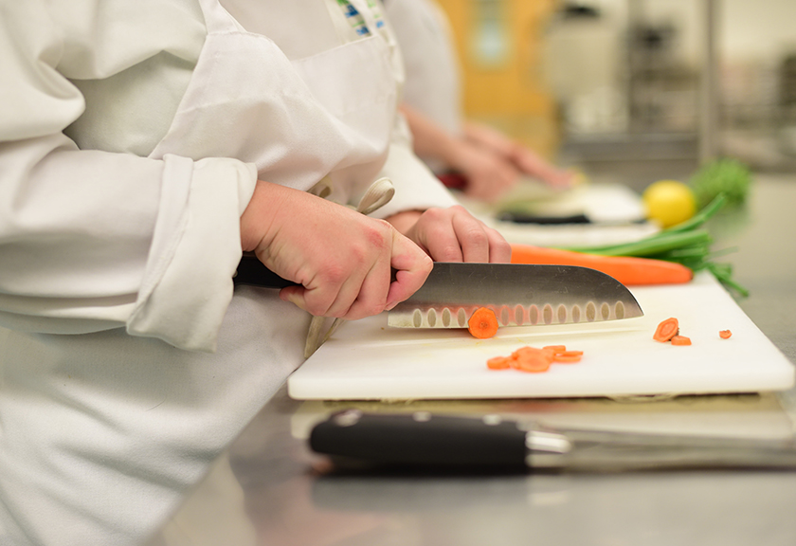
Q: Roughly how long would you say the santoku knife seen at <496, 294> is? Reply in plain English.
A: 27.5cm, roughly.
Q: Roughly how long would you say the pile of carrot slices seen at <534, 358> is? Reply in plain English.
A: 6.0cm, roughly.
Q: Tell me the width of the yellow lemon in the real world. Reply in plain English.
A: Approximately 5.6cm.
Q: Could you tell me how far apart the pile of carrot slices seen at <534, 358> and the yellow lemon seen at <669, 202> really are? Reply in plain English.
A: About 61.9cm.
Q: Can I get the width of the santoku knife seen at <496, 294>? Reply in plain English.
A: It measures about 3.9cm.
